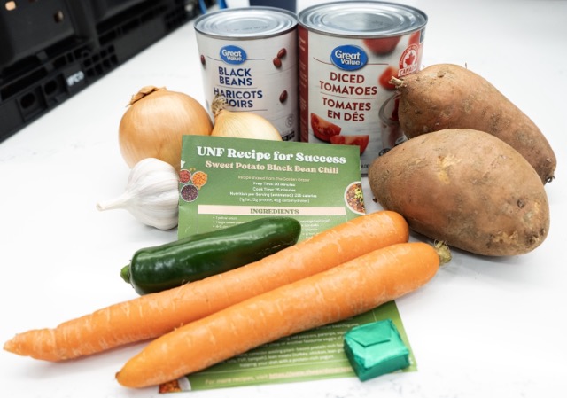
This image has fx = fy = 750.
In the comparison of the sweet potato seen at <465, 192> and the metal can lid seen at <246, 23>, the larger is the sweet potato.
Lengthwise, the carrot with tapered tip seen at <283, 314> comes in at around 21.3 centimeters.
The physical width of the recipe card seen at <275, 192> comes out to 13.5 centimeters.
